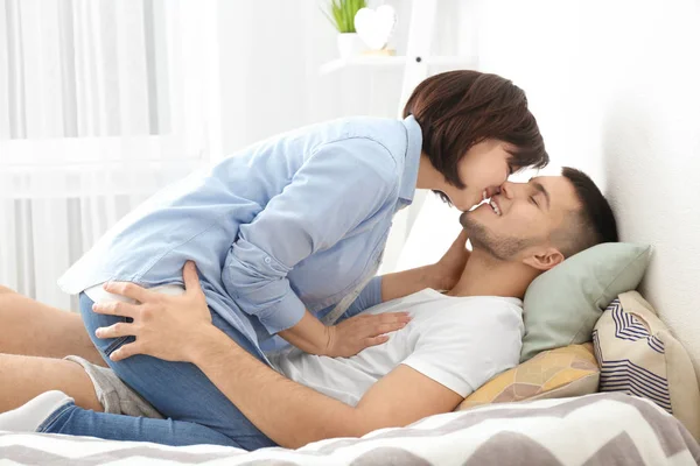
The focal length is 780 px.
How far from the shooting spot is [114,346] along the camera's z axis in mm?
1285

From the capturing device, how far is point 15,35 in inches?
115

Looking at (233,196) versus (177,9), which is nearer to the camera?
(233,196)

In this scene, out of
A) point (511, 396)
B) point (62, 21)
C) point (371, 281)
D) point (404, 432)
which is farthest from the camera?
point (62, 21)

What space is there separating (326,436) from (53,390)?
425 mm

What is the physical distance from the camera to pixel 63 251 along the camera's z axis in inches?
117

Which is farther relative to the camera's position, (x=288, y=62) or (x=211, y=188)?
(x=288, y=62)

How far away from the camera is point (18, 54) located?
9.57ft

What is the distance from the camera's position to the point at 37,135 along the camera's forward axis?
2936 millimetres

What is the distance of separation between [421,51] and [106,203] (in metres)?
1.32

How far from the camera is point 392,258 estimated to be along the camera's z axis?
2.48 metres

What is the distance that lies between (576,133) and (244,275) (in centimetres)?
83

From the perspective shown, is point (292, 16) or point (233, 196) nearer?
point (233, 196)

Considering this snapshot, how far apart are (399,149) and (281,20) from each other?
182 centimetres

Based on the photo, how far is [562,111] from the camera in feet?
5.89

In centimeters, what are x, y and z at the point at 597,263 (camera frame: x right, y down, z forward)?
(42, 5, 133)

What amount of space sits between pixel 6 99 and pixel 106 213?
1.86 feet

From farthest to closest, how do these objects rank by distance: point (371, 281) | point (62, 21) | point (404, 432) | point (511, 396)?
point (62, 21) > point (371, 281) > point (511, 396) > point (404, 432)

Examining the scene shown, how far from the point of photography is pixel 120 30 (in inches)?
114

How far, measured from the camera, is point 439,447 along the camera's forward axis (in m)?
0.90

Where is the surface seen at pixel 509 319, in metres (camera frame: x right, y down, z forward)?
(0.28, 0.15, 1.35)

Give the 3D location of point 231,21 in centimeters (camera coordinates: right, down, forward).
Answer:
(-45, -81, 298)

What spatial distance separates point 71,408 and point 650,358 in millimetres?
851
